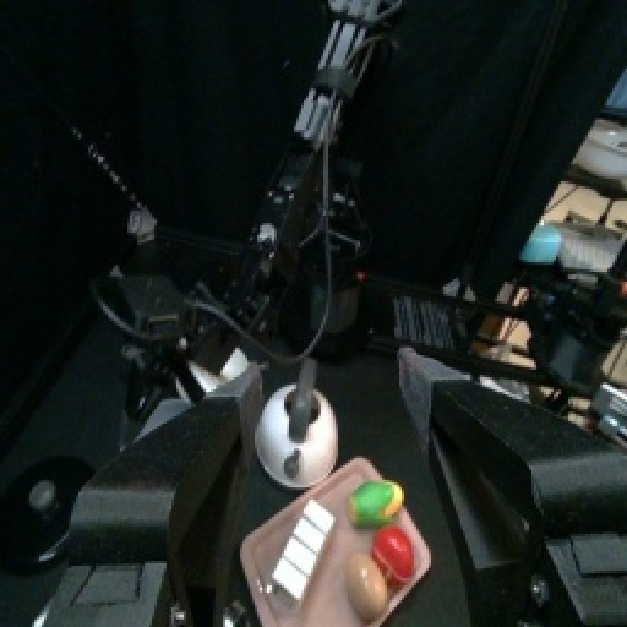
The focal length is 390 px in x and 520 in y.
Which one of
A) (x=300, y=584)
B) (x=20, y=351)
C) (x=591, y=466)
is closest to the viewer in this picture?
(x=591, y=466)

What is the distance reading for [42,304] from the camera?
0.59 m

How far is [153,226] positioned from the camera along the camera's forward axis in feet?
2.93

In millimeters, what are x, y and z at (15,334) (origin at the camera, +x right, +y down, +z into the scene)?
(-428, 19, 545)

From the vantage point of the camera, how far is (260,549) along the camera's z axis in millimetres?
478

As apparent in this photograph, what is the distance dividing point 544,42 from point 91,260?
84.8 centimetres

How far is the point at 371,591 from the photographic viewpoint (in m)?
0.43

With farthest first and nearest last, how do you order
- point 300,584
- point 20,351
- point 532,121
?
point 532,121
point 20,351
point 300,584

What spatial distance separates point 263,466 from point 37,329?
1.267 ft

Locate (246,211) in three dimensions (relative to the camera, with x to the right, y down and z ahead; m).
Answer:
(-0.154, -0.178, 0.871)

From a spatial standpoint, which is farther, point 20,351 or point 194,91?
point 194,91

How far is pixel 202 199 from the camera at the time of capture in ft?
2.85

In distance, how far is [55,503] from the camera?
0.46m

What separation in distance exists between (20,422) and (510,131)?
875mm

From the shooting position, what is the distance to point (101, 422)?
0.55m

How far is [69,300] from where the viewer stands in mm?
660

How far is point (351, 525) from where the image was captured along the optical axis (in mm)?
510

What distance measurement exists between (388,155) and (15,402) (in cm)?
69.2

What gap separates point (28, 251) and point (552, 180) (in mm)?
896

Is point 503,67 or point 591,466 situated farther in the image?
point 503,67

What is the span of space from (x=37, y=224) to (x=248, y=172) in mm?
398

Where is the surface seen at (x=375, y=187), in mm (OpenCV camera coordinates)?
(127, -199, 789)

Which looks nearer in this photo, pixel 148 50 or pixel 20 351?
pixel 20 351
